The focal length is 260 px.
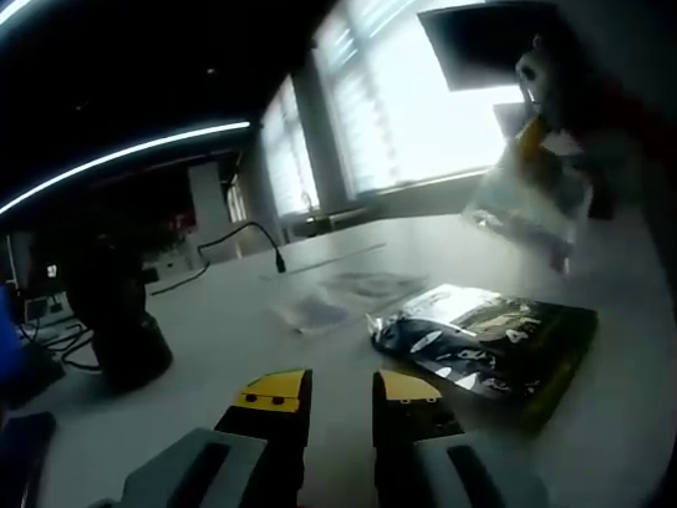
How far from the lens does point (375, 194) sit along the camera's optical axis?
206.1cm

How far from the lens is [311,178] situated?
2950 millimetres

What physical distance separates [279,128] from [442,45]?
3256mm

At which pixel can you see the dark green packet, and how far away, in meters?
[494,338], 0.137 meters

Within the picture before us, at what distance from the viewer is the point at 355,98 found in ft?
6.28

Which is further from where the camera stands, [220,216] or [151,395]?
[220,216]

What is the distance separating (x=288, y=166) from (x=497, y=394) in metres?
3.74

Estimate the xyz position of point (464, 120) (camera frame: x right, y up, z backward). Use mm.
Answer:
(695, 734, -1184)

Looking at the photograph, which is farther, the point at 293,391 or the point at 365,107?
the point at 365,107

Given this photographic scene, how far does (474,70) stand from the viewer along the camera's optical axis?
0.63m

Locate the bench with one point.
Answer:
(625, 392)

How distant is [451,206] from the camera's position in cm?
144.2

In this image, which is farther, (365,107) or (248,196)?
(248,196)

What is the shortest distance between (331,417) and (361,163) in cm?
219.5

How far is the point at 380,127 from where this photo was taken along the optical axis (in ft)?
5.89

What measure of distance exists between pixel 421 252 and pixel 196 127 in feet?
13.27

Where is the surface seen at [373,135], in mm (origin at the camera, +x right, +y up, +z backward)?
(278, 925, -1885)

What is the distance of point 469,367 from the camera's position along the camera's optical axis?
12.2cm

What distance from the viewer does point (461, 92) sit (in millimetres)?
698
